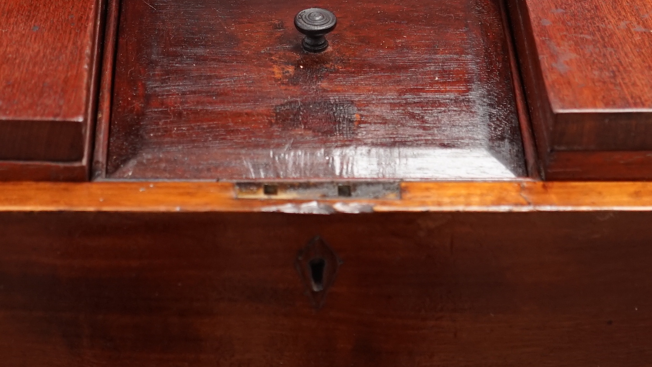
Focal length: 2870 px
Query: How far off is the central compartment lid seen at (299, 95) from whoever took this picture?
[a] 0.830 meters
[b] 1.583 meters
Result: [a] 0.830 meters
